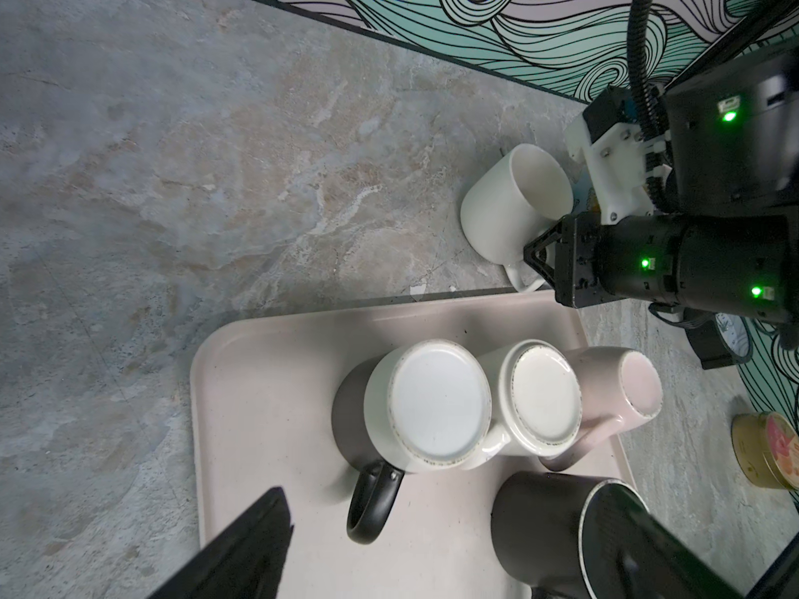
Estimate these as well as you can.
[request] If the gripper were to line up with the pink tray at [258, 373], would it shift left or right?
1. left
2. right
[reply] 1. left
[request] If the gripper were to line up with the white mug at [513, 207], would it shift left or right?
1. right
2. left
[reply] 1. right
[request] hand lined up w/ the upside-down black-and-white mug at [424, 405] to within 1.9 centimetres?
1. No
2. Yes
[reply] 1. No
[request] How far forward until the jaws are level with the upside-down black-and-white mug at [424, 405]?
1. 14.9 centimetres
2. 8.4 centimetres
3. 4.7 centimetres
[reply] 2. 8.4 centimetres
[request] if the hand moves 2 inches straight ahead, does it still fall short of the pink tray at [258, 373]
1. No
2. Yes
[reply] 2. Yes
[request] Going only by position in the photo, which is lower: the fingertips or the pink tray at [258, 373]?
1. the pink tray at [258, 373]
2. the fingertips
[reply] 2. the fingertips
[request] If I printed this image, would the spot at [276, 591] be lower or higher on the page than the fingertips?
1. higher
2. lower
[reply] 2. lower
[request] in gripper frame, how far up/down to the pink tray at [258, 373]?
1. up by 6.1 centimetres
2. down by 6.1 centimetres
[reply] 2. down by 6.1 centimetres
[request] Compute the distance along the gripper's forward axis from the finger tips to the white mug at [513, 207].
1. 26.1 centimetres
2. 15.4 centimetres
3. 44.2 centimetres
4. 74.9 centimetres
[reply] 1. 26.1 centimetres
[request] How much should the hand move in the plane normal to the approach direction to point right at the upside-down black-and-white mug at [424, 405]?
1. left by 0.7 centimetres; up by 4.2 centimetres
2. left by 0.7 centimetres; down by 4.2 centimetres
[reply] 2. left by 0.7 centimetres; down by 4.2 centimetres
